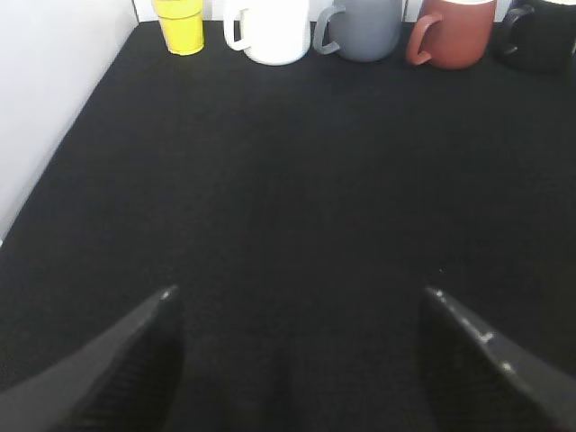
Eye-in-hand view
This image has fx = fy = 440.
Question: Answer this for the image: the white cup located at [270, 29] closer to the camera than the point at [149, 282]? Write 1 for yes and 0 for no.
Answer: 0

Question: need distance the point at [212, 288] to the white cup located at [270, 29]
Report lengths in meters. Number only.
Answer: 0.322

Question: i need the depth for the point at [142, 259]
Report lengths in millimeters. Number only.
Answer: 347

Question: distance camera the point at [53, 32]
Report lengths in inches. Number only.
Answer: 18.1

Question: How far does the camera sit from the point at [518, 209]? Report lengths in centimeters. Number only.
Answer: 38.3

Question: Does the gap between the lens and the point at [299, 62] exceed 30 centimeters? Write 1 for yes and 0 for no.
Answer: 1

